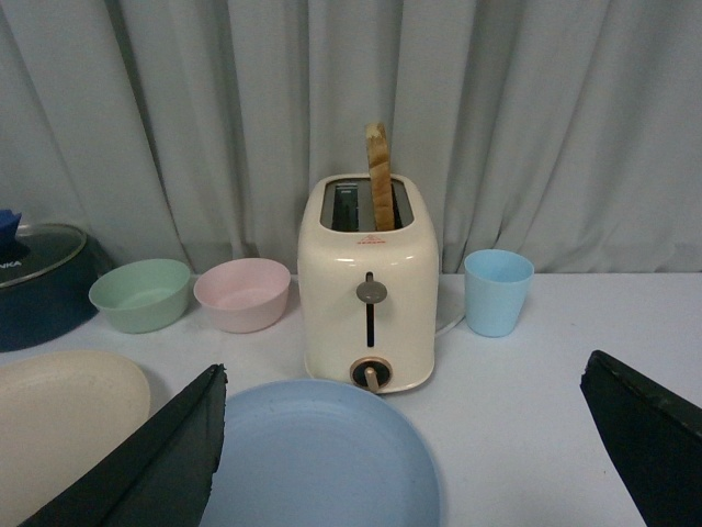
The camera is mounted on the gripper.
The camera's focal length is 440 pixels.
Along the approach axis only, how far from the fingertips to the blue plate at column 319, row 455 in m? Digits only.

0.166

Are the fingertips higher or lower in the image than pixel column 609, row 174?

lower

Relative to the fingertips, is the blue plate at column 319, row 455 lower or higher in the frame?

lower

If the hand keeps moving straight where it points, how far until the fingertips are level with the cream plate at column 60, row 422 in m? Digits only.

0.204

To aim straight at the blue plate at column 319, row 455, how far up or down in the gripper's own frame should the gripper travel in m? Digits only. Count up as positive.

-0.253

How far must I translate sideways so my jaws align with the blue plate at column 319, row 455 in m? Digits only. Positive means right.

-0.036

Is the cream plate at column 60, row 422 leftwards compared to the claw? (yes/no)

yes

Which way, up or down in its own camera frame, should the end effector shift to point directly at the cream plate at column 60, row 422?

down

